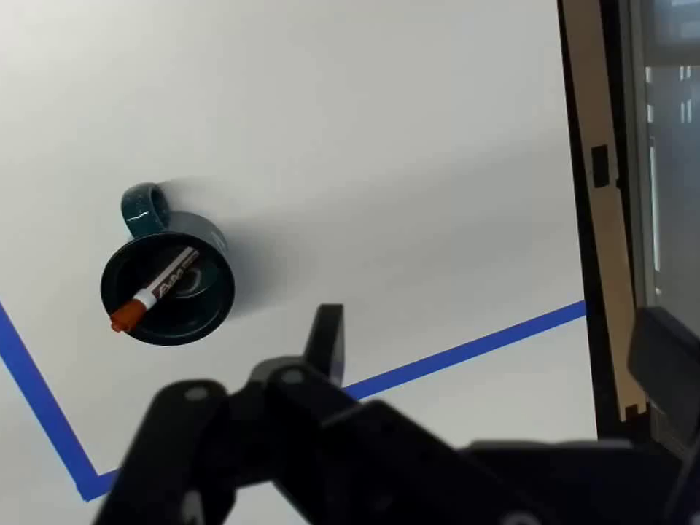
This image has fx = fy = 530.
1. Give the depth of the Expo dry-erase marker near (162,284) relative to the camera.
469 mm
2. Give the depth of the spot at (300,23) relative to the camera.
496 mm
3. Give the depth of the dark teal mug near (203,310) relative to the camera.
499 mm
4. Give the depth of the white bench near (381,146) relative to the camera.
550 mm
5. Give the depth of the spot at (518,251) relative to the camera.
626 mm
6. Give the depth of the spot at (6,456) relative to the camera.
580 mm
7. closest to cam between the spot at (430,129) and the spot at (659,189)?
The spot at (430,129)
